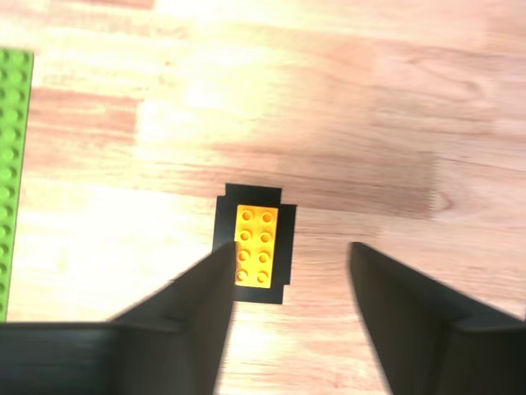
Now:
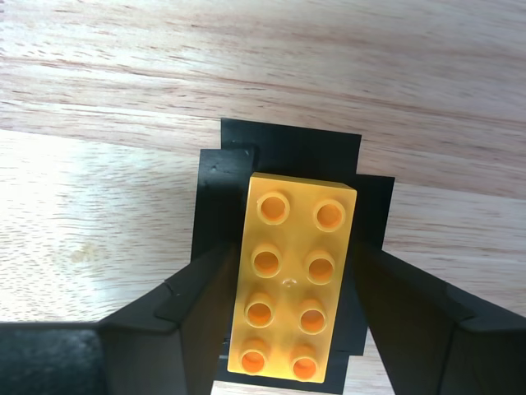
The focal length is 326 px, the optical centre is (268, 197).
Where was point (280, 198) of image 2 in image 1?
[249, 212]
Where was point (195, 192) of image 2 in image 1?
[215, 212]
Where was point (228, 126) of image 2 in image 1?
[228, 186]
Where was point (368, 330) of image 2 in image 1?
[291, 272]
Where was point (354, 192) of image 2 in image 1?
[277, 209]
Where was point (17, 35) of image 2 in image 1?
[145, 152]
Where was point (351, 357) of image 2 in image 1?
[285, 285]
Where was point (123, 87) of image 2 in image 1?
[186, 171]
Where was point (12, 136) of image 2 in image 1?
[139, 191]
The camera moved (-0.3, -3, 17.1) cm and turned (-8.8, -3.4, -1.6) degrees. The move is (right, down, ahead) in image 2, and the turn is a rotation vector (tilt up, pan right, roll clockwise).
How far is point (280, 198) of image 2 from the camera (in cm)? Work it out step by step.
Same point in image 1: (249, 212)
Lens distortion: small
With the camera's turn undone = (249, 212) rotated by (8.8, 3.4, 1.6) degrees = (269, 162)
Parallax in y = 162 − 198 = -36 px
Pixels from centre = 162 − 197 = -35 px
Depth = (focal length × move down − pixels from centre × move ahead) / parallax = (326 × (-3) − (-35) × 17.1) / (-36) = (-978 − (-598.5)) / (-36) = -379.5 / (-36) = 10.5 cm
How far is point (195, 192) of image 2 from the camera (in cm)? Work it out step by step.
Same point in image 1: (215, 212)
Lens distortion: small
With the camera's turn undone = (215, 212) rotated by (8.8, 3.4, 1.6) degrees = (235, 161)
Parallax in x = 235 − 195 = 40 px
Pixels from centre = 235 − 268 = -33 px
Depth = (focal length × move right − pixels from centre × move ahead) / parallax = (326 × (-0.3) − (-33) × 17.1) / 40 = (-97.8 − (-564.3)) / 40 = 466.5 / 40 = 11.7 cm
